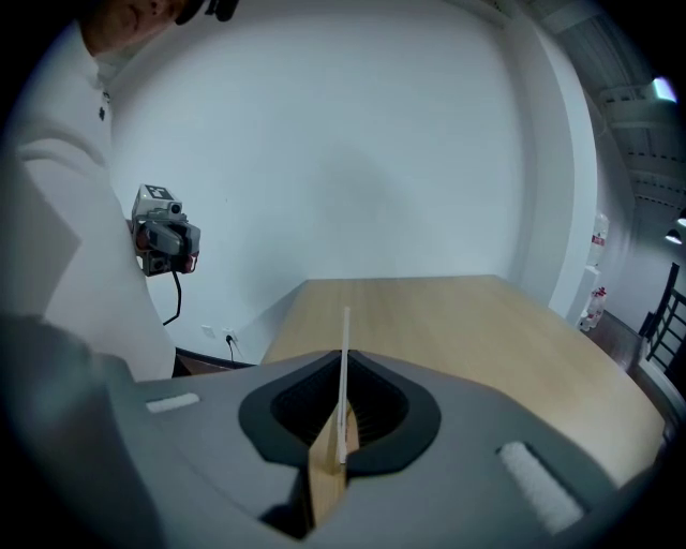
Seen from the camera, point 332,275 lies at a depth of 0.698 metres.
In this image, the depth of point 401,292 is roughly 0.567 metres.
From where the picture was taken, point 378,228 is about 0.628 metres away.
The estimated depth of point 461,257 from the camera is 0.659 metres.
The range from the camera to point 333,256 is 0.670 metres.
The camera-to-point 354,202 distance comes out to 0.595 metres.
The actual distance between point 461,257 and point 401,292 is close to 0.378 metres.
